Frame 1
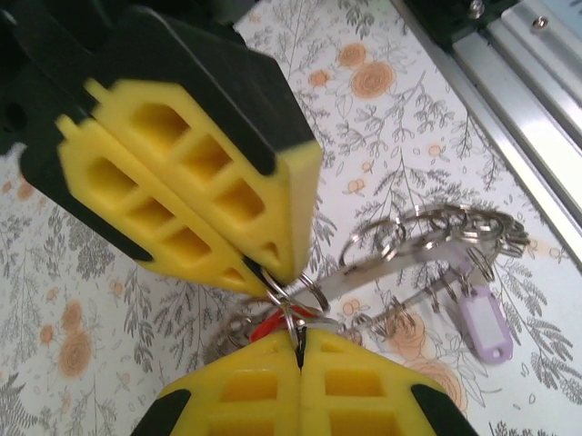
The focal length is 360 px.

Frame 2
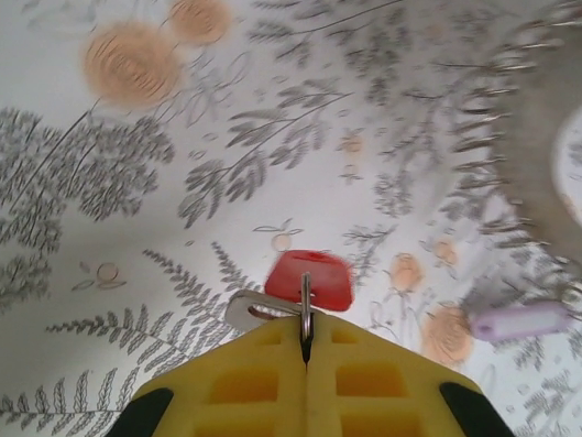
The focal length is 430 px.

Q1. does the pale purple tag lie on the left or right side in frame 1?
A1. right

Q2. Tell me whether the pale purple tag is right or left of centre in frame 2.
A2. right

